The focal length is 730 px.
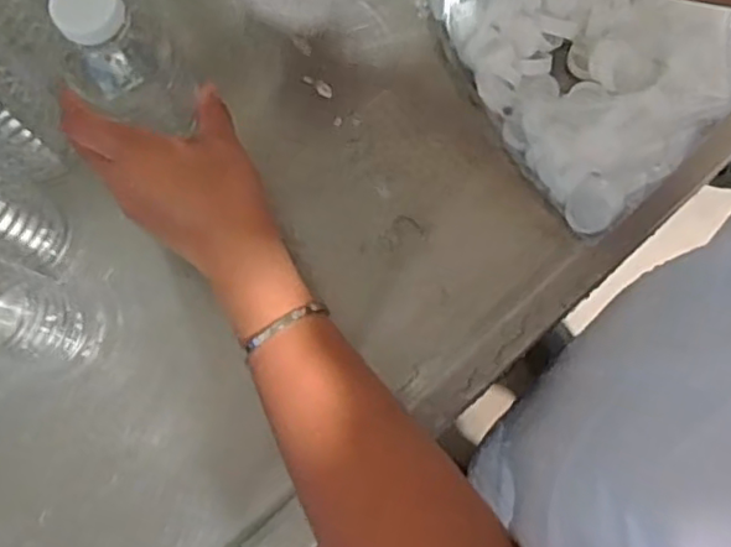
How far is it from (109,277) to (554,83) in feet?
1.14

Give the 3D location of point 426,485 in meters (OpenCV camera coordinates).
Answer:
(0.029, 0.099, 0.353)

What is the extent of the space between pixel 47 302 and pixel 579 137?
379 mm

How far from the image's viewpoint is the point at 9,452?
48.1cm

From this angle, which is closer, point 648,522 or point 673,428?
point 648,522

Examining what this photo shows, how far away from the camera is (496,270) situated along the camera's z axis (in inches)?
19.99

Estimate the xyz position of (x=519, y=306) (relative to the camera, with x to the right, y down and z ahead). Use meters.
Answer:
(0.105, 0.021, 0.499)

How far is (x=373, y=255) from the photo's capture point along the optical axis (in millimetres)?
515

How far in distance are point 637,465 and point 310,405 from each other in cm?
16.1

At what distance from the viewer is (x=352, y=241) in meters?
0.52

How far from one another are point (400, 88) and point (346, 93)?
0.04m

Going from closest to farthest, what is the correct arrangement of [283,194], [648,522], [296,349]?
[648,522] < [296,349] < [283,194]

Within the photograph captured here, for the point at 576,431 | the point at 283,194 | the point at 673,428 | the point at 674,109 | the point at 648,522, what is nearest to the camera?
the point at 648,522

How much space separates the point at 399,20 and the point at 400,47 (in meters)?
0.02

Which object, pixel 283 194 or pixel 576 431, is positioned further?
pixel 283 194

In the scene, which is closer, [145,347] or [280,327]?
[280,327]

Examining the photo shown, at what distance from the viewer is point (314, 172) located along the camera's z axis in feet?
1.74

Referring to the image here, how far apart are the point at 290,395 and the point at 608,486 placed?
162 millimetres

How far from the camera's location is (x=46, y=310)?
1.649 ft

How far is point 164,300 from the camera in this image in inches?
20.23

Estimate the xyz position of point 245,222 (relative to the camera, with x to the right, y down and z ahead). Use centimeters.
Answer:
(-6.5, -2.9, 39.5)

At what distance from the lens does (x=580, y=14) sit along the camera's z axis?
1.681 ft

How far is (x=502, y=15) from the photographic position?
0.52 meters
